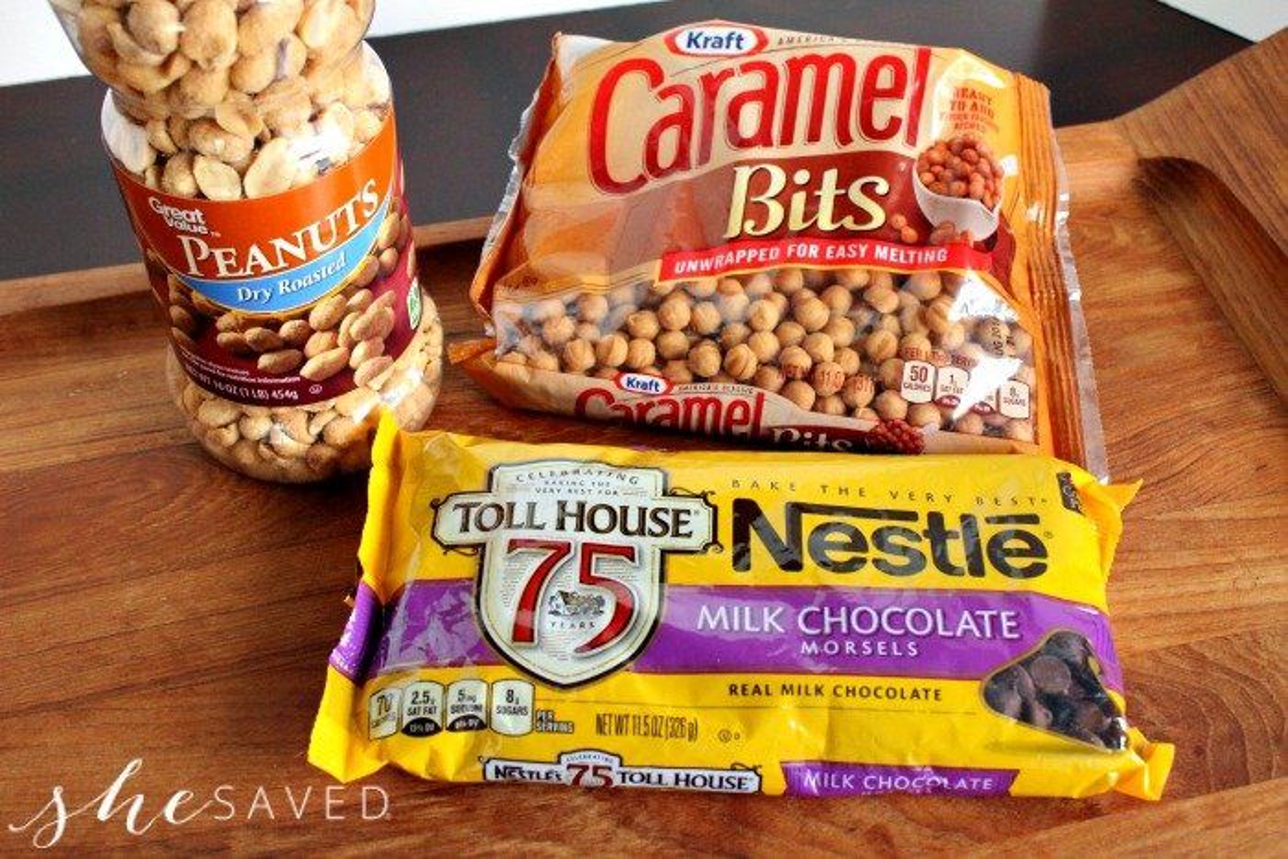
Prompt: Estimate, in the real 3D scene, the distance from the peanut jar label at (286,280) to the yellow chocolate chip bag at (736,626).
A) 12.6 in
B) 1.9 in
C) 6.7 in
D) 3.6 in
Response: C

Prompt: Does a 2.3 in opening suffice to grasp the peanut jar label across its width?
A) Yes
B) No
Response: B

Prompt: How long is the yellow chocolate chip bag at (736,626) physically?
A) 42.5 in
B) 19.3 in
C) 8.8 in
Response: C

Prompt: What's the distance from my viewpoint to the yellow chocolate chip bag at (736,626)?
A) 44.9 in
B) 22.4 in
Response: B

